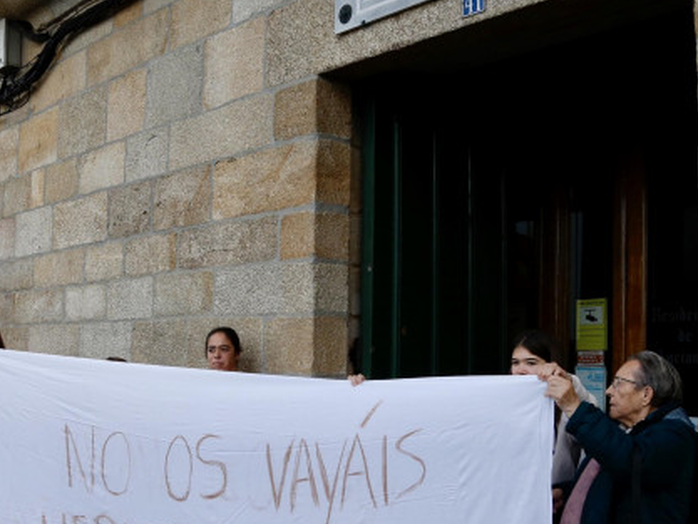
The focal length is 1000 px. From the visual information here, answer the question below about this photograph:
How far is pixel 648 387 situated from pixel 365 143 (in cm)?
198

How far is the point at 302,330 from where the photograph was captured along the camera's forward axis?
4.43 meters

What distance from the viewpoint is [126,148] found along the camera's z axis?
5741mm

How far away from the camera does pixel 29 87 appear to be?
6783 mm

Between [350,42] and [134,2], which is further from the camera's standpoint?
[134,2]

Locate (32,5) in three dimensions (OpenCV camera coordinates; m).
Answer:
(-2.17, -1.75, 6.72)

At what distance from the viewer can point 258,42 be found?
4890 mm

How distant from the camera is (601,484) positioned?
118 inches

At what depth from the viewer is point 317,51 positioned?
4.54 m

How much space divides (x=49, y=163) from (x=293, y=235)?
2663mm

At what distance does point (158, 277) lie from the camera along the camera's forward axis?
5.39m

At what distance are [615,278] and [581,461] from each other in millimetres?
1792

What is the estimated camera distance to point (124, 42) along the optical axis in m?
5.90

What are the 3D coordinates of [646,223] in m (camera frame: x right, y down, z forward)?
(1.37, -0.17, 4.83)

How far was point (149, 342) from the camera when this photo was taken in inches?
213

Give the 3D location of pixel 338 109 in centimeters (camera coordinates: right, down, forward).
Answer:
(-5, -69, 460)

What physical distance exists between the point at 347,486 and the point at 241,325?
1.68 meters

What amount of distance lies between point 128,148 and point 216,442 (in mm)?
2711

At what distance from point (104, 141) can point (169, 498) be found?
3016 mm
